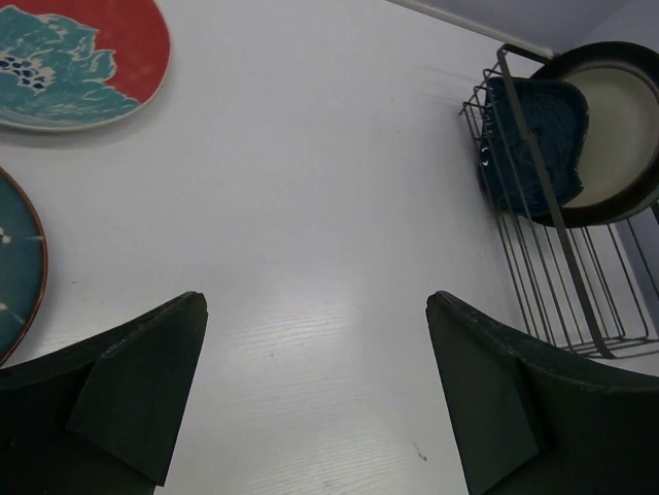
the rack at 561,232 distance from the red plate at 72,52 (millimeters):
516
proximity winner the rack at 561,232 vs the red plate at 72,52:
red plate
greater camera distance (the point at 419,233, the point at 273,337):
point at 419,233
true distance the point at 49,125 to the point at 33,102 (millimeters):
26
depth reading for the point at 49,125 (millimeters):
319
camera range to the point at 33,102 (millimeters):
323
spatial distance the point at 180,282 to the point at 331,419 (millimeters):
179
viewer distance to the point at 331,419 (millimeters):
359
